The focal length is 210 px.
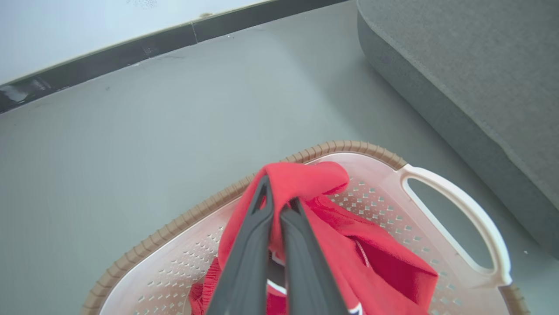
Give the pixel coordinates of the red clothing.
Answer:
[384, 262]

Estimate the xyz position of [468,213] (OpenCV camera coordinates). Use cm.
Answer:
(14.1, 4.4, 15.3)

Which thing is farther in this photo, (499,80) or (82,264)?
(82,264)

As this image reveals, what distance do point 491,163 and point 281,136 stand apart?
30.9 cm

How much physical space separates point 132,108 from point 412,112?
1.789 ft

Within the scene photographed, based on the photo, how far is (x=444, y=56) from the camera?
10.44 inches

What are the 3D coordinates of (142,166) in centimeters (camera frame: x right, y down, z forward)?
(-22.7, 2.2, 35.4)

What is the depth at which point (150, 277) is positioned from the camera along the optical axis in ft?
0.60

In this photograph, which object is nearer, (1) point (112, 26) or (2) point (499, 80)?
(2) point (499, 80)

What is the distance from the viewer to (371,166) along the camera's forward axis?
0.21m

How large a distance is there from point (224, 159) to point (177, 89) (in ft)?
0.62

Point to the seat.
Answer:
[480,65]

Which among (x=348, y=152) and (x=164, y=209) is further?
(x=164, y=209)

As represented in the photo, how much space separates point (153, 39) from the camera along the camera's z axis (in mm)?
437

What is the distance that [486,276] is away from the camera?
0.518ft

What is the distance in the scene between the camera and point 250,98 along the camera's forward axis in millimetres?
425

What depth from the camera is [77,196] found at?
326mm

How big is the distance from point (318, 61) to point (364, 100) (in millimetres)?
139

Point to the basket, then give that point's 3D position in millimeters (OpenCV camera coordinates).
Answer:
(349, 147), at (66, -5, 199)

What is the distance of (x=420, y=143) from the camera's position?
0.39 metres
